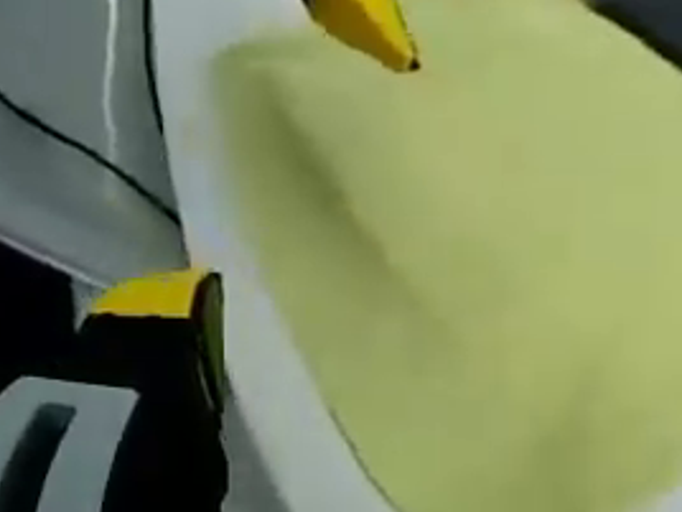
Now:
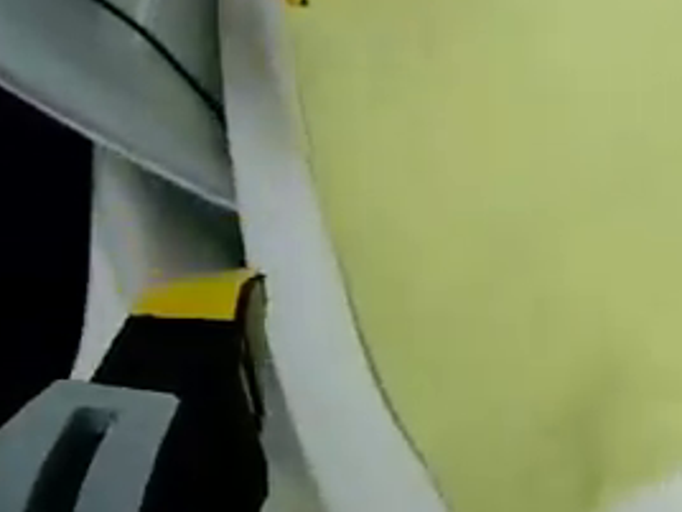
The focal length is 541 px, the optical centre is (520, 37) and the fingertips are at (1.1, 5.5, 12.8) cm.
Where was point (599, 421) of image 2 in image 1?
[580, 451]
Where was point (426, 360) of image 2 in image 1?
[393, 418]
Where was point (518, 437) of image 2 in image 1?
[500, 480]
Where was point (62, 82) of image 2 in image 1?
[35, 223]
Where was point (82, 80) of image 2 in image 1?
[55, 220]
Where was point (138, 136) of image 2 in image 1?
[113, 267]
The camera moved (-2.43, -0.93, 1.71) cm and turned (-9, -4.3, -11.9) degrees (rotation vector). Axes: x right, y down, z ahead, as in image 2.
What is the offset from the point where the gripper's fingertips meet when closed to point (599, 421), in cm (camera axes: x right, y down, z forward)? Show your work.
Match in image 1: (580, 451)
Lens distortion: too large to triangulate
Depth ~ 15.2 cm
Right of the camera ~ 2.7 cm
Down from the camera ~ 13.3 cm
Offset = (right, down, depth) - fingertips = (2.7, 13.3, 15.2) - (1.1, 5.5, 12.8) = (1.6, 7.8, 2.4) cm
Is that point where the fingertips would close? no
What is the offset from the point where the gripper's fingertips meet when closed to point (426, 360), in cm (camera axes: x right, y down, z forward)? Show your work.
Match in image 1: (393, 418)
Lens distortion: too large to triangulate
Depth ~ 16.9 cm
Right of the camera ~ -3.4 cm
Down from the camera ~ 11.7 cm
Offset = (right, down, depth) - fingertips = (-3.4, 11.7, 16.9) - (1.1, 5.5, 12.8) = (-4.5, 6.2, 4.1) cm
Is that point where the fingertips would close? no
